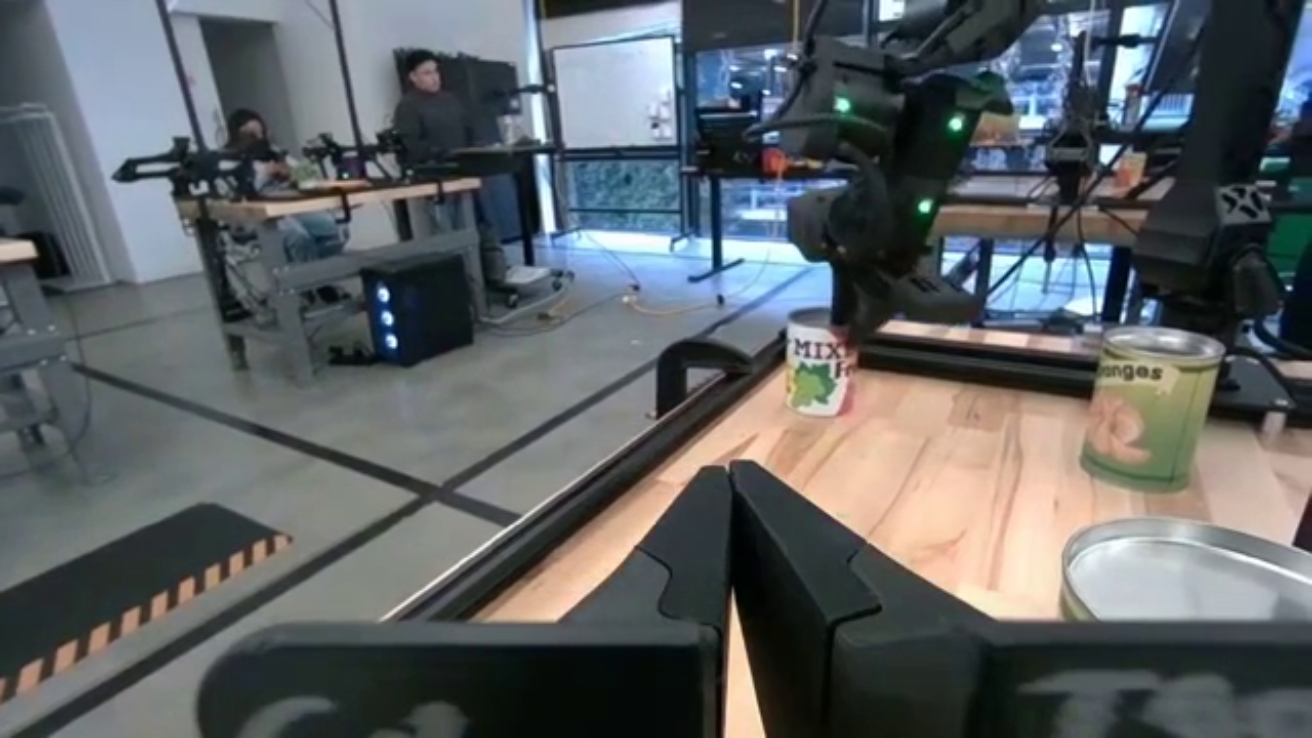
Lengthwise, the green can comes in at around 4 inches.
